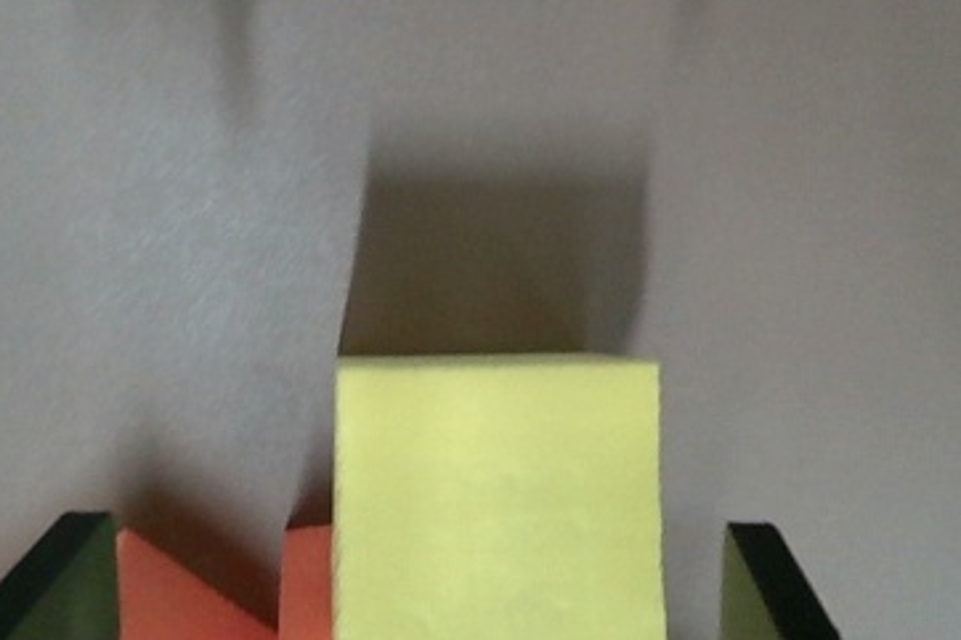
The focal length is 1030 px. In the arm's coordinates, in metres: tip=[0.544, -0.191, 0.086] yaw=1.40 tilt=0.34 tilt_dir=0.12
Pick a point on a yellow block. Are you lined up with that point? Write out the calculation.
Yellow block: pixel (497, 479)
Going straight down, the gripper lands at: (412, 437)
Offset right in the image ≈ 0.016 m
Offset up in the image ≈ -0.009 m
Image right, in the arm's axes = (cos(yaw), sin(yaw)) = (cos(1.40), sin(1.40)) = (0.170, 0.985)
Image up, in the arm's axes = (-sin(yaw), cos(yaw)) = (-0.985, 0.170)
Move = offset right × image right + offset up × image up = 0.016 × (0.170, 0.985) + (-0.009) × (-0.985, 0.170) = (0.012, 0.014) m
Goal = tip + move = (0.544, -0.191) + (0.012, 0.014) = (0.556, -0.177) m
Length of the move = √(0.012² + 0.014²) = 0.018 m
Lined up (within 0.02 m)? 0.018 < 0.02, so yes
